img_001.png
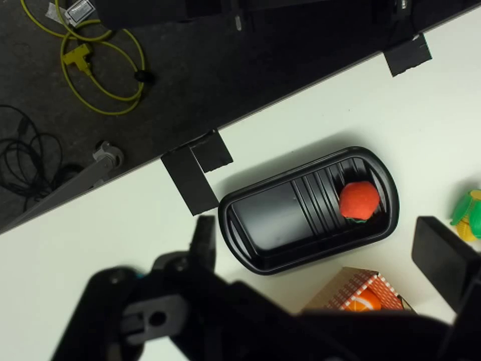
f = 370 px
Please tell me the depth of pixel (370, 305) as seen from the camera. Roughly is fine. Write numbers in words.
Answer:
fifty-one centimetres
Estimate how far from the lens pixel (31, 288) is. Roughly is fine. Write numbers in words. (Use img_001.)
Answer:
seventy-one centimetres
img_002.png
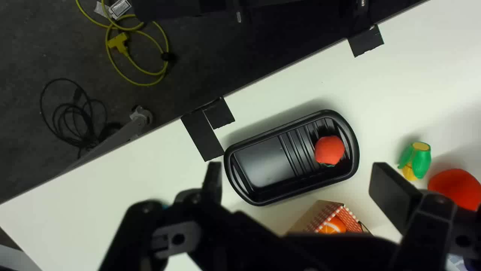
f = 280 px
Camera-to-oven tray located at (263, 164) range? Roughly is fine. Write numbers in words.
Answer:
fifty-eight centimetres
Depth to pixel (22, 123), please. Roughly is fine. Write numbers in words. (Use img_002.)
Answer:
one hundred sixty-four centimetres
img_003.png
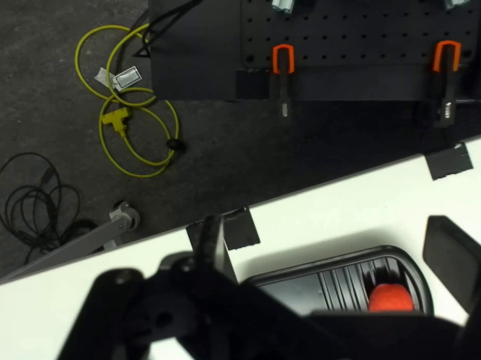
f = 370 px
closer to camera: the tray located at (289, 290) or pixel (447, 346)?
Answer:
pixel (447, 346)
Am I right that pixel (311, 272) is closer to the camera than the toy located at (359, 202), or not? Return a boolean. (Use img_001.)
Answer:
false
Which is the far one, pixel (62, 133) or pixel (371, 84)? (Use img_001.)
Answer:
pixel (62, 133)
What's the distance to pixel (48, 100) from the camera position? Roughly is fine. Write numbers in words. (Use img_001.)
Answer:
one hundred forty-six centimetres
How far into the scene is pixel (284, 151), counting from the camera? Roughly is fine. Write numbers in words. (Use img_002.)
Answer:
fifty-six centimetres
